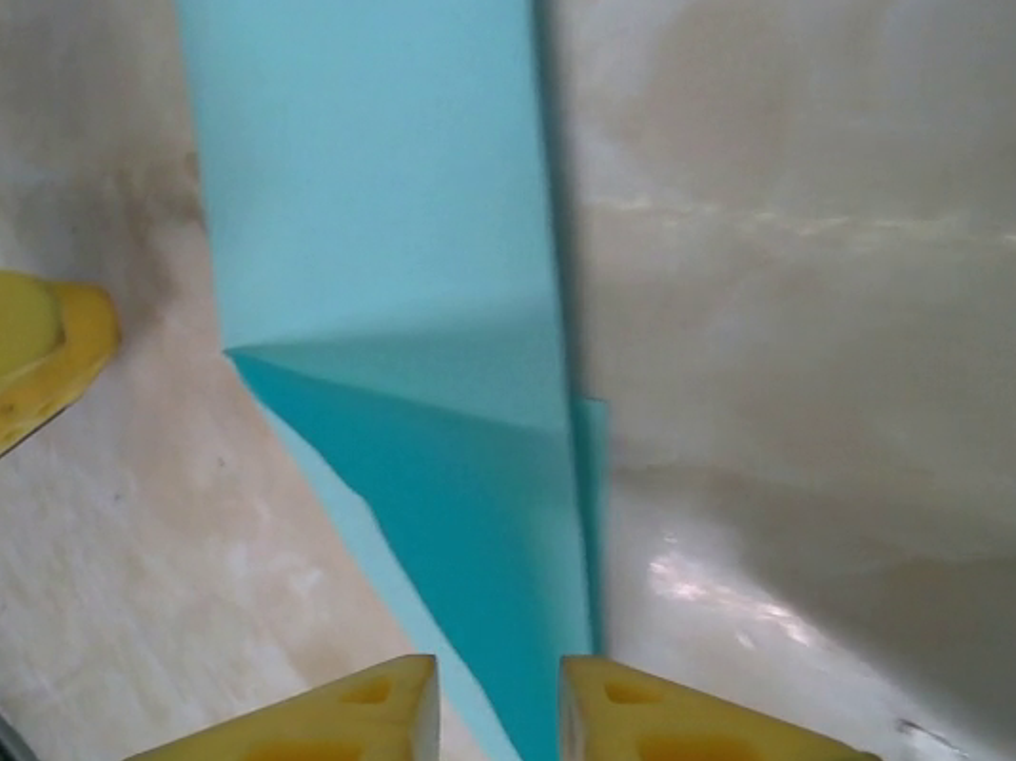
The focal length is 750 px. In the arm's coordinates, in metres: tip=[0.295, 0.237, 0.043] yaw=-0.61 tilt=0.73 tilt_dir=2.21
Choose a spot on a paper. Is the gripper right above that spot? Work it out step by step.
Paper: at (366, 94)
Where the gripper would land: (636, 596)
Offset right in the picture ≈ -0.055 m
Offset up in the picture ≈ 0.080 m
Picture right, in the arm's axes = (cos(yaw), sin(yaw)) = (cos(-0.61), sin(-0.61)) = (0.820, -0.573)
Picture up, in the arm's axes = (-sin(yaw), cos(yaw)) = (0.573, 0.820)
Move = offset right * picture right + offset up * picture up = -0.055 * (0.820, -0.573) + 0.080 * (0.573, 0.820) = (0.001, 0.097) m
New position = tip + move = (0.295, 0.237) + (0.001, 0.097) = (0.296, 0.334) m
Distance to move = sqrt(0.001^2 + 0.097^2) = 0.097 m
Lined up (within 0.02 m)? 0.097 >= 0.02, so no
